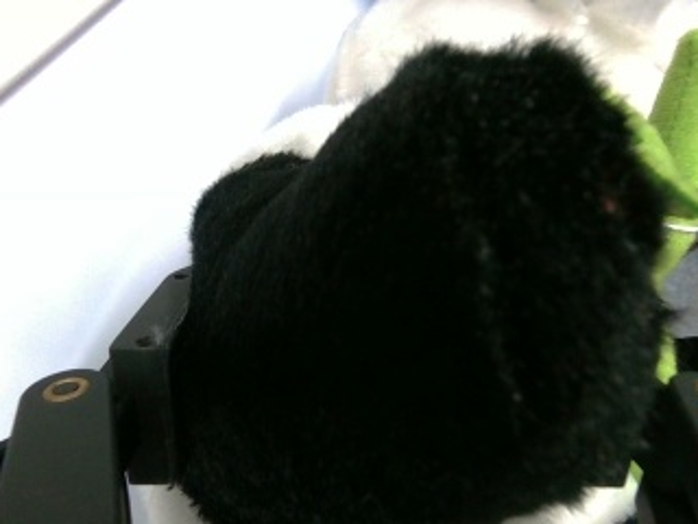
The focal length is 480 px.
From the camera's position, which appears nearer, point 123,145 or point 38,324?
point 38,324

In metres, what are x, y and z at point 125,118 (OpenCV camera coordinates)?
(-0.104, -0.067, 0.213)

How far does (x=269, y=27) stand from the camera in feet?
0.867

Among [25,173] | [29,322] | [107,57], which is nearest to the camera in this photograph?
[29,322]

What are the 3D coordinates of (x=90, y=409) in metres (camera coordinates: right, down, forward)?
(-0.040, 0.023, 0.070)

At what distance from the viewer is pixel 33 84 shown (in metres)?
0.205

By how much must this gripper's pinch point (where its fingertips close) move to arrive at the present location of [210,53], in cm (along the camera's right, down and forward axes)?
(-7.5, -11.7, 13.0)

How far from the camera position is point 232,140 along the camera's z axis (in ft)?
0.744

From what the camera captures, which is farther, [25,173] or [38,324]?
[25,173]

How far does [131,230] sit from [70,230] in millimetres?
24

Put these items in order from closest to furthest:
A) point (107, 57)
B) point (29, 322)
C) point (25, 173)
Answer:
point (29, 322), point (25, 173), point (107, 57)

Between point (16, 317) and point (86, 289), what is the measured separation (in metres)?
0.026

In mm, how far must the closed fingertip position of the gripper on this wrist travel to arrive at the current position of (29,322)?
132

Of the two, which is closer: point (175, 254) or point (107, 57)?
point (175, 254)

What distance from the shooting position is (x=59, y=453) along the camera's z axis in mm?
61

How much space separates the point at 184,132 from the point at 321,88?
8.0 cm

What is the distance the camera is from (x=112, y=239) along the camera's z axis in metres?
0.189

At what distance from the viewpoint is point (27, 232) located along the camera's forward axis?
0.179 m

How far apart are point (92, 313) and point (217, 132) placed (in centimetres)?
10.3

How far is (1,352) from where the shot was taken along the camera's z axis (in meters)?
0.160

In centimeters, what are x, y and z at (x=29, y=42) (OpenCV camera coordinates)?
(-14.5, -10.0, 20.4)

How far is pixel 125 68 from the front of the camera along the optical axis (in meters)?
0.224

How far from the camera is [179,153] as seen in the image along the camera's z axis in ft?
0.705

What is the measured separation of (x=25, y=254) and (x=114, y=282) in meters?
0.035

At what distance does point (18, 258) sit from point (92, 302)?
33mm
